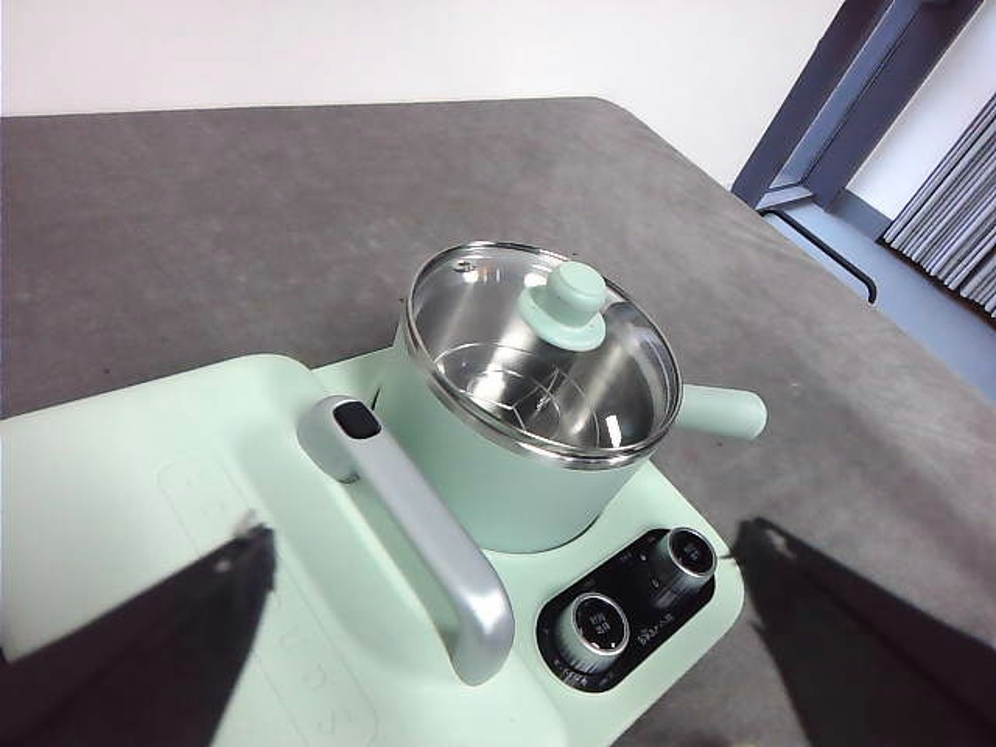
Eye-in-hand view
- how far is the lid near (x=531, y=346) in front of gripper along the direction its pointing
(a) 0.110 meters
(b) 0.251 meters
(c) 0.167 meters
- b
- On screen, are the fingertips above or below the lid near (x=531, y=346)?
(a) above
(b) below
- b
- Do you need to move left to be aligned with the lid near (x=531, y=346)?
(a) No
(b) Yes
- a
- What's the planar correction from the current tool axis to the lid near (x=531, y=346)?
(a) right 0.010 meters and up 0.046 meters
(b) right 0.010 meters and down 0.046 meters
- b
